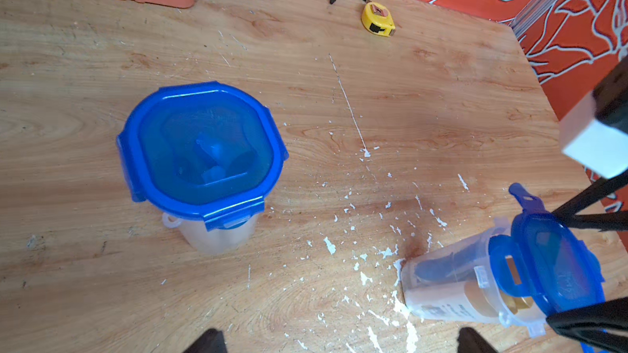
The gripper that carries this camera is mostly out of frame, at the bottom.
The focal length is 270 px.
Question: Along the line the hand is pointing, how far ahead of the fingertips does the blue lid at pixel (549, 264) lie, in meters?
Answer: 0.086 m or so.

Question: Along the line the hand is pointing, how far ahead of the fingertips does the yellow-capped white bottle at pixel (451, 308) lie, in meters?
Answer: 0.117 m or so.

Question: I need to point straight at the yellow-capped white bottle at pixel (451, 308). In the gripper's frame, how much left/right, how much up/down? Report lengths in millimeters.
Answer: It's 105 mm to the right and 122 mm down in the gripper's frame.

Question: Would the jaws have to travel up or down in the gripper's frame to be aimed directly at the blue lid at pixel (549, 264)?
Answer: To aim directly at the blue lid at pixel (549, 264), the end effector must shift, in its own frame, down.

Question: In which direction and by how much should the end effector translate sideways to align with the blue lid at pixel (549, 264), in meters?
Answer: 0.150 m to the right, roughly.

